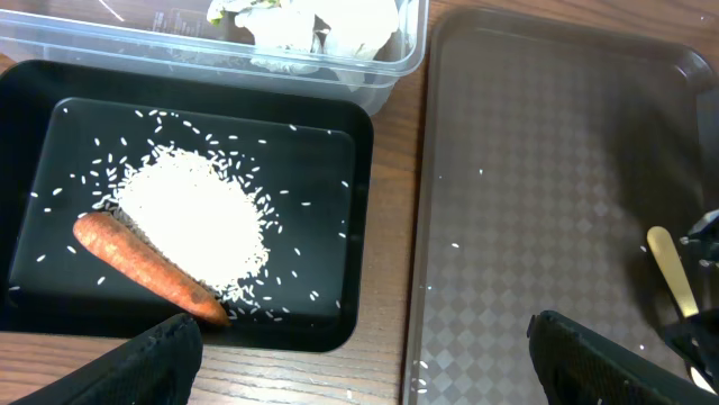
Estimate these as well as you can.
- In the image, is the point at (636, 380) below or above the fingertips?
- below
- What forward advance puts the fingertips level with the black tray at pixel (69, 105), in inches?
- 9.0 inches
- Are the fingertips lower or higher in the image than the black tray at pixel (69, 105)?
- lower
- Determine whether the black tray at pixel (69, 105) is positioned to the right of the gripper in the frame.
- no
